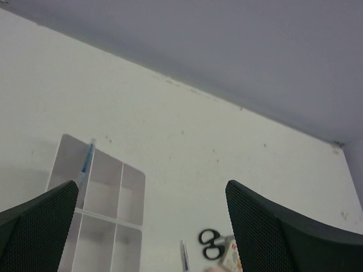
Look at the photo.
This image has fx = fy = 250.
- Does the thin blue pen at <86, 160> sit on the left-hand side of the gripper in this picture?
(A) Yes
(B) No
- A
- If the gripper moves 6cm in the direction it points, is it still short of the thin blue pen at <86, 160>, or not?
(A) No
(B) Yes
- B
